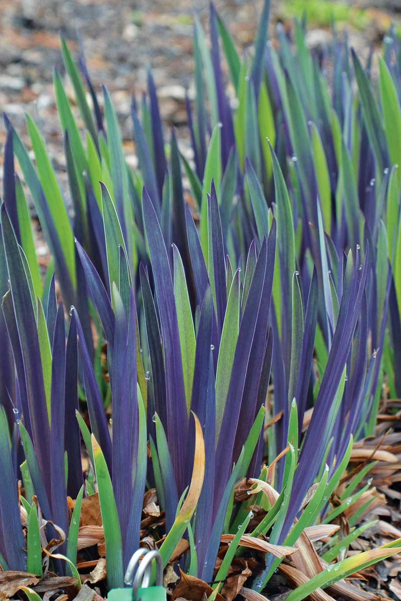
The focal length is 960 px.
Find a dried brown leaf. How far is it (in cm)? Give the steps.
Pixel: (260, 545)
Edge pixels: (221, 536), (294, 552)
Size in the image = √((294 - 221)² + (552 - 536)²) = 75 px
Physical size ≈ 6.7 cm
Depth = focal length × physical size / size in the image = 960 × 6.7 / 75 = 85.8 cm
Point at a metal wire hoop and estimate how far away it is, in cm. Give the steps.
Pixel: (143, 570)
Edge pixels: (133, 598), (154, 550)
Size in the image = √((154 - 133)² + (598 - 550)²) = 52 px
Physical size ≈ 4.1 cm
Depth = focal length × physical size / size in the image = 960 × 4.1 / 52 = 75.7 cm
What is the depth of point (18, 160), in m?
1.102
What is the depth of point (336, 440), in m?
1.017
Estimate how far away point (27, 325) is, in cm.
83.5
